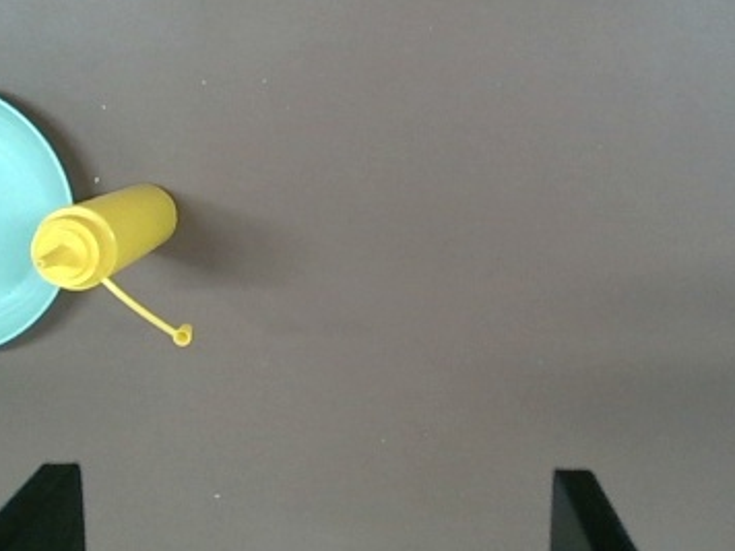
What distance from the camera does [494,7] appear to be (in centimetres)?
54.3

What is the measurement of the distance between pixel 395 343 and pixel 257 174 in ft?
0.526

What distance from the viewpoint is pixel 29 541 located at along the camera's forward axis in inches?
5.22

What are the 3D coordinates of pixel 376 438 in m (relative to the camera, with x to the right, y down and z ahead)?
(0.007, 0.121, 0.617)

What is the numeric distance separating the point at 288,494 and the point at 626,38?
0.420m

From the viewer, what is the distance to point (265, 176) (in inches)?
22.57

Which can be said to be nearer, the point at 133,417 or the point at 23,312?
the point at 23,312

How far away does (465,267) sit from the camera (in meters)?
0.585

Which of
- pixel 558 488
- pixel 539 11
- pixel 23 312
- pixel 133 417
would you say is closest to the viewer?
pixel 558 488

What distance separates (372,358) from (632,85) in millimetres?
273

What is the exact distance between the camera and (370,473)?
2.045ft

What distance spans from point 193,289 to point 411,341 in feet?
0.543

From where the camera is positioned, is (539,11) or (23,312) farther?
(23,312)

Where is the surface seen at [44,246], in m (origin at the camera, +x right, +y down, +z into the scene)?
(-0.174, -0.016, 0.431)

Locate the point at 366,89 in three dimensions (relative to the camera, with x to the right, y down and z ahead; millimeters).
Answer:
(-1, -132, 557)

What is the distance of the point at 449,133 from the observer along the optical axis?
563 millimetres

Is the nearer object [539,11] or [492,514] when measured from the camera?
[539,11]

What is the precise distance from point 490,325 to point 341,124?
7.19 inches

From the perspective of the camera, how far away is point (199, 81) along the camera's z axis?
0.559 meters

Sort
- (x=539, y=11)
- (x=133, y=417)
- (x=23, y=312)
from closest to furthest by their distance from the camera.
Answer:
(x=539, y=11) < (x=23, y=312) < (x=133, y=417)

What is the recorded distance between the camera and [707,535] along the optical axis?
63.0 cm

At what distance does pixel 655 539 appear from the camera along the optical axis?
0.632 m

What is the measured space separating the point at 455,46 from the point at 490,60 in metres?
0.027
